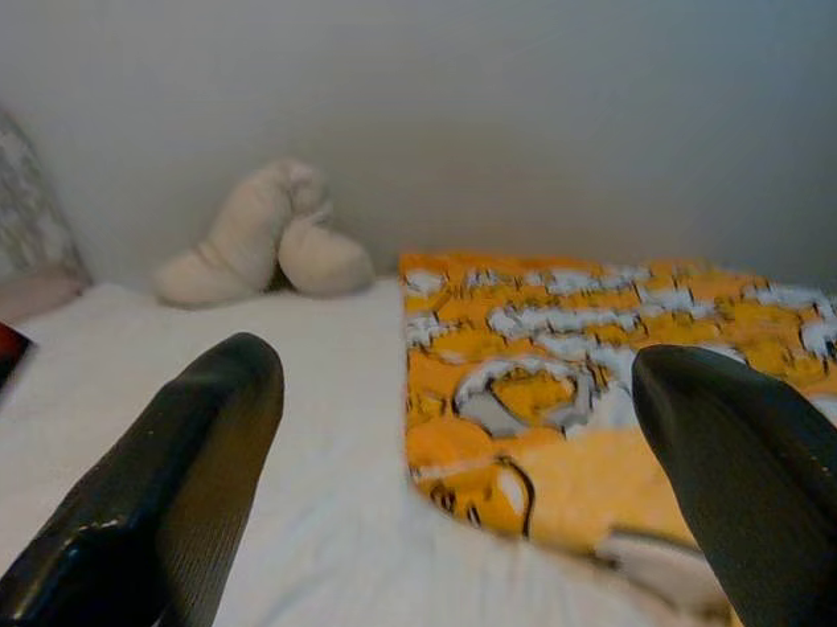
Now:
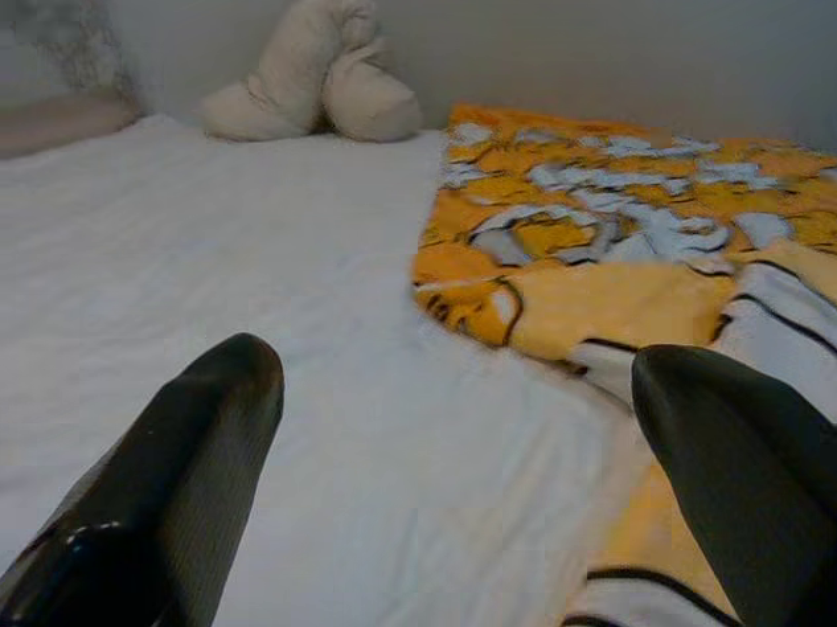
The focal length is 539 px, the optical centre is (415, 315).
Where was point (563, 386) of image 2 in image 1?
[596, 584]
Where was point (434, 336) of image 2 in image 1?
[445, 532]
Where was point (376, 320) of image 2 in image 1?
[382, 520]
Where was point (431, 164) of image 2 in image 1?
[393, 318]
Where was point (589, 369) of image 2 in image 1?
[620, 563]
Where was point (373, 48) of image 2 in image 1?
[323, 211]
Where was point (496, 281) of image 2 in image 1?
[498, 461]
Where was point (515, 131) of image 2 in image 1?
[464, 274]
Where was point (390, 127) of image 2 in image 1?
[346, 282]
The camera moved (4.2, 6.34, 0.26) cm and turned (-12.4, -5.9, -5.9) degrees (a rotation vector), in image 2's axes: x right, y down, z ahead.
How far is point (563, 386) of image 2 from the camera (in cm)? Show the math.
Same point in image 1: (596, 584)
Lens distortion: small
Without the rotation = (596, 584) rotated by (12.4, 5.9, 5.9) degrees = (620, 476)
Parallax in y = 476 - 386 = 90 px
Pixels from centre = 476 - 315 = 161 px
Depth = (focal length · move down - pixels from centre · move ahead) / parallax = (539 · 6.34 - 161 · 0.26) / 90 = (3417.26 - 41.86) / 90 = 3375.4 / 90 = 37.5 cm
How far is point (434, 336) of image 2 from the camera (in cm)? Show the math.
Same point in image 1: (445, 532)
Lens distortion: small
Without the rotation = (445, 532) rotated by (12.4, 5.9, 5.9) degrees = (482, 411)
Parallax in y = 411 - 336 = 75 px
Pixels from centre = 411 - 315 = 96 px
Depth = (focal length · move down - pixels from centre · move ahead) / parallax = (539 · 6.34 - 96 · 0.26) / 75 = (3417.26 - 24.96) / 75 = 3392.3 / 75 = 45.2 cm
